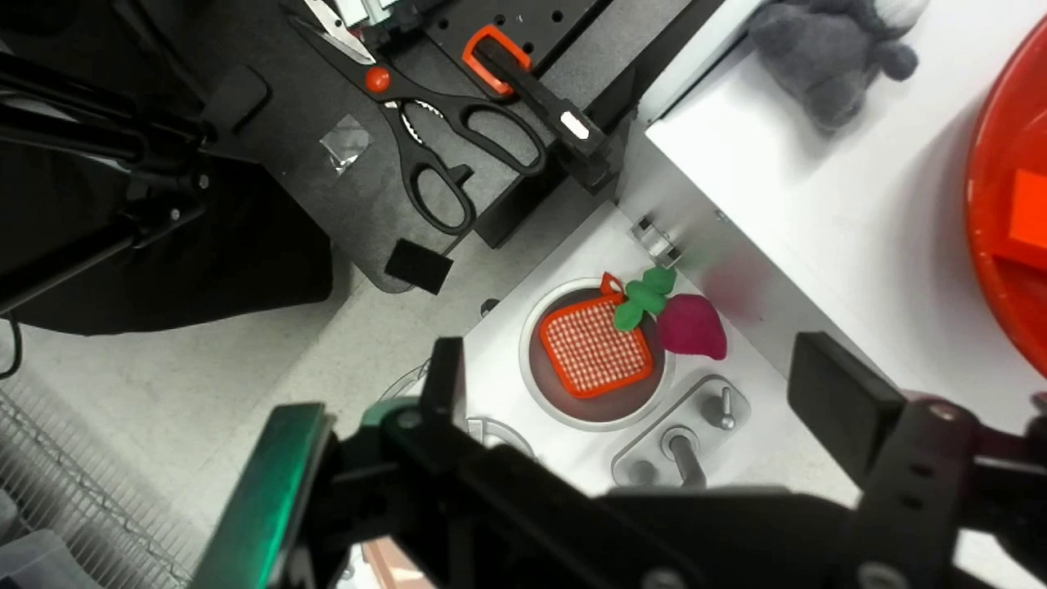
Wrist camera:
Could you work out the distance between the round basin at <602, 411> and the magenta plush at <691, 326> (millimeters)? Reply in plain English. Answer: The estimated distance from the magenta plush at <691, 326> to the round basin at <602, 411> is 131mm.
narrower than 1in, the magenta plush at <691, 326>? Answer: no
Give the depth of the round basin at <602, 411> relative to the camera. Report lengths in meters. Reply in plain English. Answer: From the viewpoint of this photo, the round basin at <602, 411> is 0.635m away.
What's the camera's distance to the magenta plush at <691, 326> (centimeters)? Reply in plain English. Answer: Measured from the camera, the magenta plush at <691, 326> is 59.1cm away.
